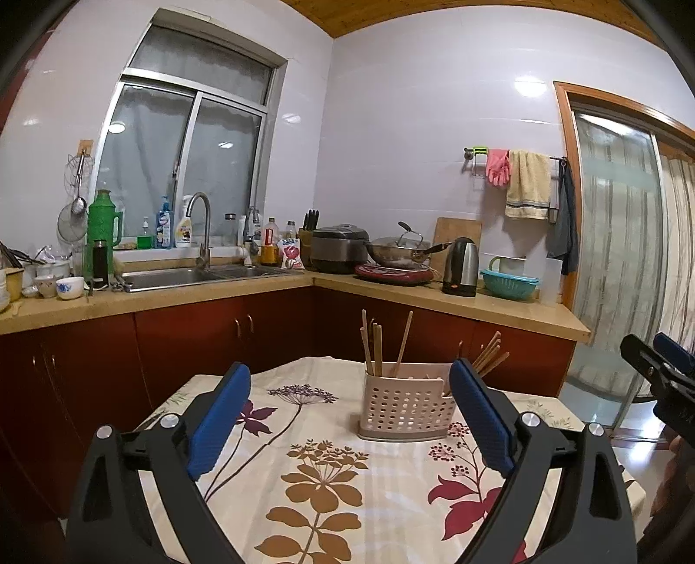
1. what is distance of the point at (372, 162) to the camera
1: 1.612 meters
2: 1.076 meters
1
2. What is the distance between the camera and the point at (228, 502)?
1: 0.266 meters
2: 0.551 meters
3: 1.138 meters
1
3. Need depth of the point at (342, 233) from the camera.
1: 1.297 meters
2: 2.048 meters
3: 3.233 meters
1
